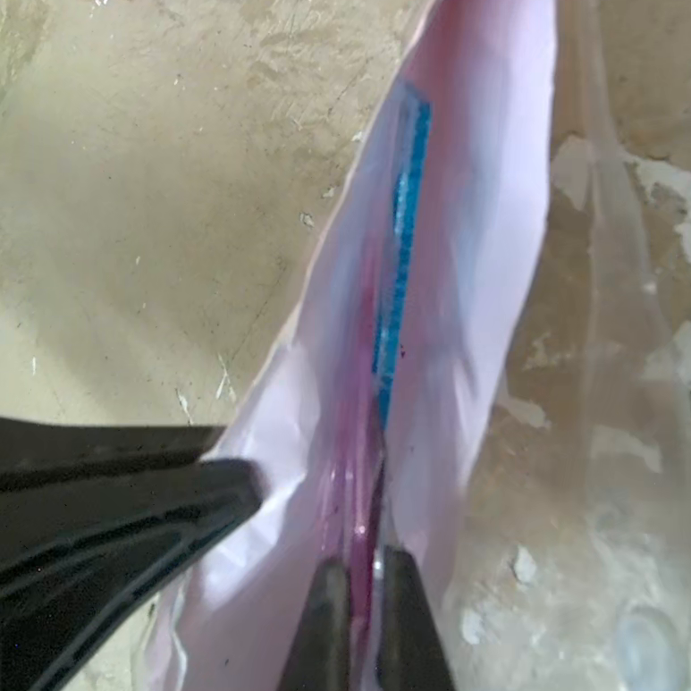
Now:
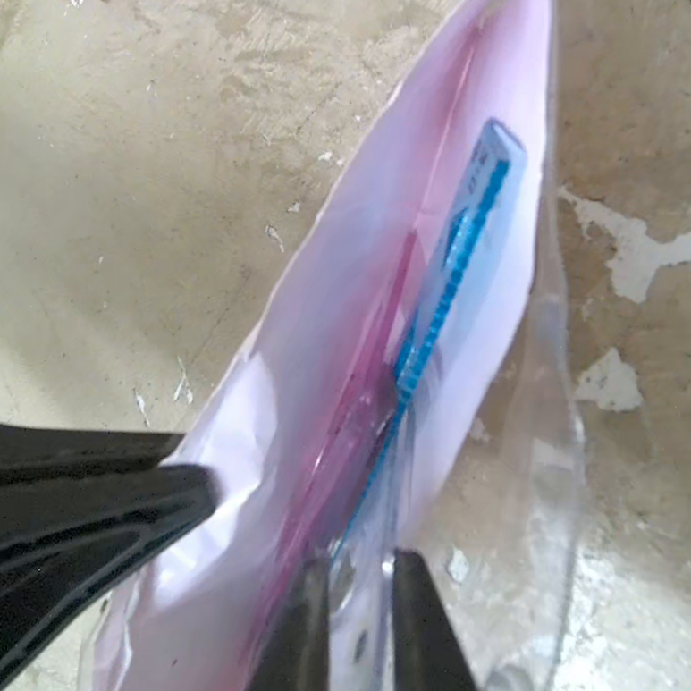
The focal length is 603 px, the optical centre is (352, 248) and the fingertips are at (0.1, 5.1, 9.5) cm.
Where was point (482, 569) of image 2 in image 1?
[549, 568]
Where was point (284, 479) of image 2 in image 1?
[330, 470]
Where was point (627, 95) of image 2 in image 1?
out of view
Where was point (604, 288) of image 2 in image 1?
[675, 255]
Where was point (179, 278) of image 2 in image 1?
[215, 274]
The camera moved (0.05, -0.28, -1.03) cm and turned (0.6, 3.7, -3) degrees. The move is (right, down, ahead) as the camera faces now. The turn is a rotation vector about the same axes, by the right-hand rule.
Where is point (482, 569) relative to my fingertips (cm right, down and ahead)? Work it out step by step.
Same point in image 1: (549, 568)
Lens distortion: small, but non-square pixels can throw off triangulation
Depth ≈ 15.5 cm
Right of the camera ≈ 3.3 cm
Down from the camera ≈ 7.7 cm
Offset = (right, down, depth) - fingertips = (3.3, 7.7, 15.5) - (0.1, 5.1, 9.5) = (3.2, 2.6, 6.0) cm
Between the fingers? no
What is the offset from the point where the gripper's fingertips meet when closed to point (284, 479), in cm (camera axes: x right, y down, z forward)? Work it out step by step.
Same point in image 1: (330, 470)
Lens distortion: small
Corrected for the turn = (330, 470) rotated by (-0.6, -3.7, 3) degrees = (279, 476)
Shift in x = 279 - 284 = -5 px, too small to triangulate
Depth ≈ 12.4 cm
Right of the camera ≈ -1.4 cm
Down from the camera ≈ 4.4 cm
Offset = (right, down, depth) - fingertips = (-1.4, 4.4, 12.4) - (0.1, 5.1, 9.5) = (-1.5, -0.7, 2.9) cm
Between the fingers? no
